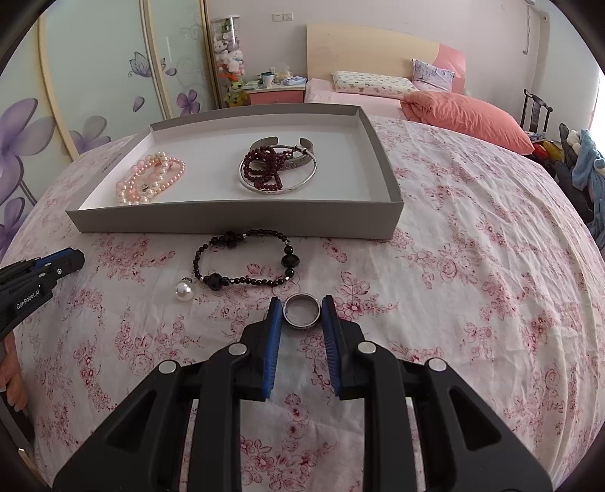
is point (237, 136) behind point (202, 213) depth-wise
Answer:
yep
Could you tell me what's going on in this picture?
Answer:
A gripper works at a table with a floral cloth in a bedroom, with several pieces of jewelry lying on the cloth and in a shallow tray.
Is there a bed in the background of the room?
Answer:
Yes, there is a bed at the back of the room.
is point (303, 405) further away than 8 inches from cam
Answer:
nope
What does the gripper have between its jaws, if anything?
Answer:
A silver-coloured ring
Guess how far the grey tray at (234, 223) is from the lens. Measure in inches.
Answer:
6.0
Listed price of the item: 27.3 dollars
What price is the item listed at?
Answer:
27.3 dollars
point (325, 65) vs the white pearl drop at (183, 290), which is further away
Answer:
point (325, 65)
